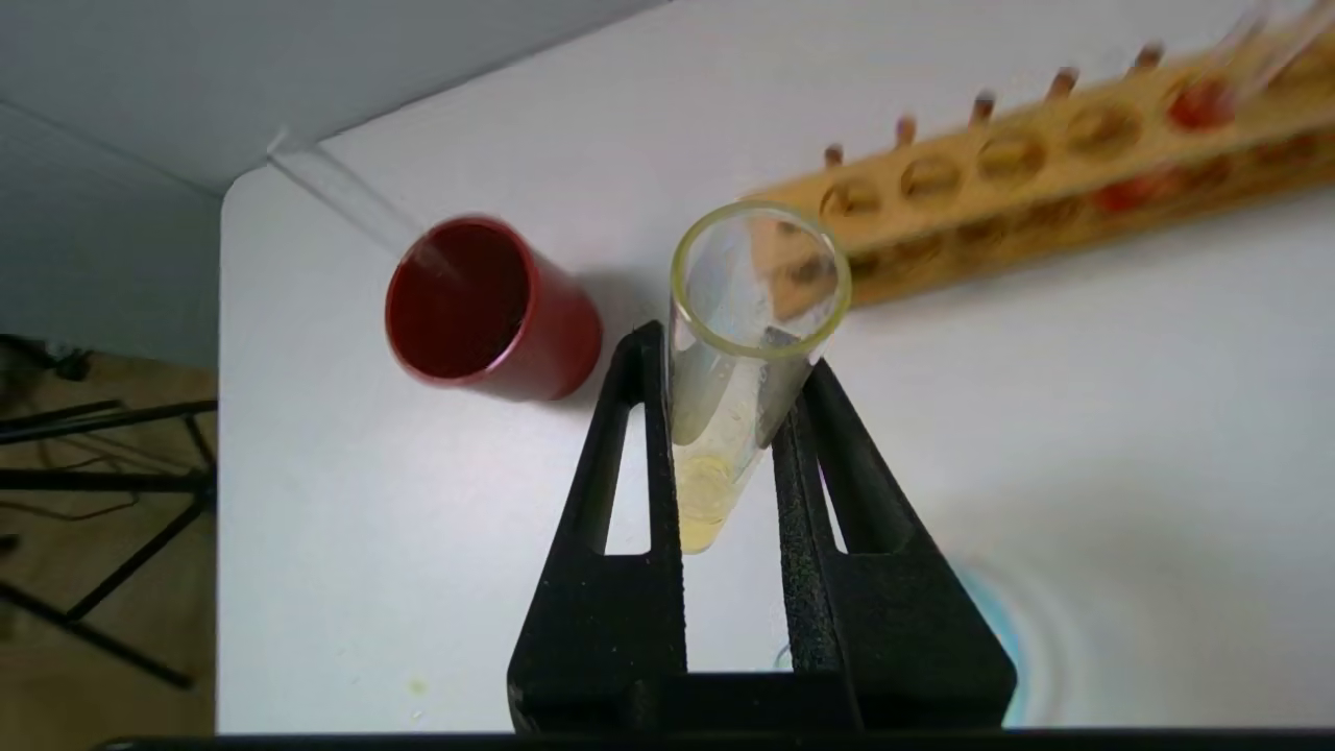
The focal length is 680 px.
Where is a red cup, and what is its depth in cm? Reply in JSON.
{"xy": [493, 326], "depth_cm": 38.9}
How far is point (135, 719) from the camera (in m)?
1.45
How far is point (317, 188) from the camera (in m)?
0.48
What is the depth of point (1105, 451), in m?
0.29
